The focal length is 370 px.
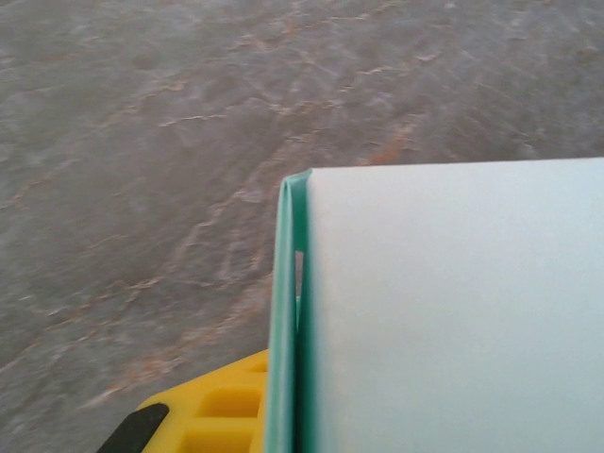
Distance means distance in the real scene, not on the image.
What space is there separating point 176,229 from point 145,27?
0.116m

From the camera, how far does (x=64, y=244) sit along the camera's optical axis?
15.4cm

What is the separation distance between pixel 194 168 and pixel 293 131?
0.049m

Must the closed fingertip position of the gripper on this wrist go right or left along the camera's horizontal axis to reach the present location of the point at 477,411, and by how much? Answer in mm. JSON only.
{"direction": "right", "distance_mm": 20}

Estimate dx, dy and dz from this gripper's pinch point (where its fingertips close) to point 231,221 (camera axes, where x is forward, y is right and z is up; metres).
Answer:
(0.068, -0.030, 0.037)

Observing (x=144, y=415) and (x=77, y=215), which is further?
(x=77, y=215)

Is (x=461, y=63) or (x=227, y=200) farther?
(x=461, y=63)

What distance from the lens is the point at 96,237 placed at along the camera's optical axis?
15.5 cm

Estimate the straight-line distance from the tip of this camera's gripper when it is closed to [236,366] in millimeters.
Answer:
21

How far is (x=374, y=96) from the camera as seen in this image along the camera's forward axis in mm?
188

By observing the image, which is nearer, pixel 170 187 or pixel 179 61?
pixel 170 187

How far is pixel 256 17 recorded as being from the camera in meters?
0.201

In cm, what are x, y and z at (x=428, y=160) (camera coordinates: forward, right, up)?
(17.8, 6.3, 3.2)

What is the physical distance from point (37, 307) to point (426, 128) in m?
0.189

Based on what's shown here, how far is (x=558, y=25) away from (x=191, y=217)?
0.232 meters

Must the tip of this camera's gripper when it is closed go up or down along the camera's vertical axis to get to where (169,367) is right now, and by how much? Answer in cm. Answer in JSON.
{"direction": "down", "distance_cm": 1.9}

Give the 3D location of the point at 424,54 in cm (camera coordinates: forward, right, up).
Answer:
(19.9, 6.9, 9.4)

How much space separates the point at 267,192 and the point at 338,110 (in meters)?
0.057

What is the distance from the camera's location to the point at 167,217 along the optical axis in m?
0.160

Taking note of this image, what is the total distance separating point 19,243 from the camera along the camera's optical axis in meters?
0.153

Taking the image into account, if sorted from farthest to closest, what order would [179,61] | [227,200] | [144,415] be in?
[179,61], [227,200], [144,415]

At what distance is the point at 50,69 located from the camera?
18.2cm

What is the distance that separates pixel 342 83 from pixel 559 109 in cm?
11.5

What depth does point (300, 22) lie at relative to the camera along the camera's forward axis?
20.2 centimetres

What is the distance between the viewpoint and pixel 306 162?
173mm

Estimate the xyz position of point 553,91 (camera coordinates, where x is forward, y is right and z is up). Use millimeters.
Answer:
(196, 137, 73)

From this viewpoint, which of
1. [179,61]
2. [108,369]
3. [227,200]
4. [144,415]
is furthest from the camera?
[179,61]
